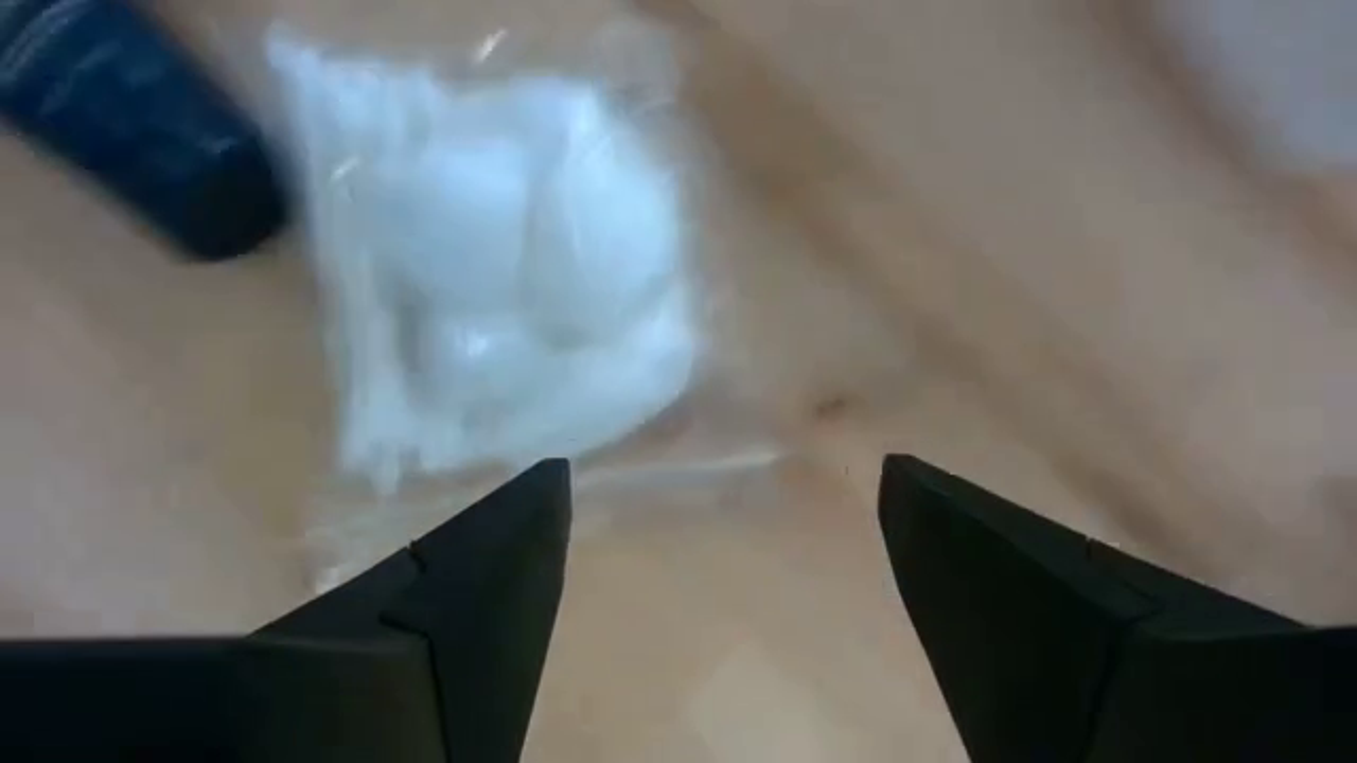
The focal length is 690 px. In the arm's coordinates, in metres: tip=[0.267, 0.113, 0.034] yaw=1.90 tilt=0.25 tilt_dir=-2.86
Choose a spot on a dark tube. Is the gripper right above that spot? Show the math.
Dark tube: pixel (147, 128)
Where the gripper would land: (719, 440)
Offset right in the image ≈ -0.108 m
Offset up in the image ≈ 0.063 m
Image right, in the arm's axes = (cos(yaw), sin(yaw)) = (cos(1.90), sin(1.90)) = (-0.323, 0.946)
Image up, in the arm's axes = (-sin(yaw), cos(yaw)) = (-0.946, -0.323)
Move = offset right · image right + offset up · image up = -0.108 · (-0.323, 0.946) + 0.063 · (-0.946, -0.323) = (-0.025, -0.123) m
New position = tip + move = (0.267, 0.113) + (-0.025, -0.123) = (0.242, -0.010) m
Distance to move = √((-0.025)² + (-0.123)²) = 0.126 m
Lined up (within 0.02 m)? 0.126 ≥ 0.02, so no
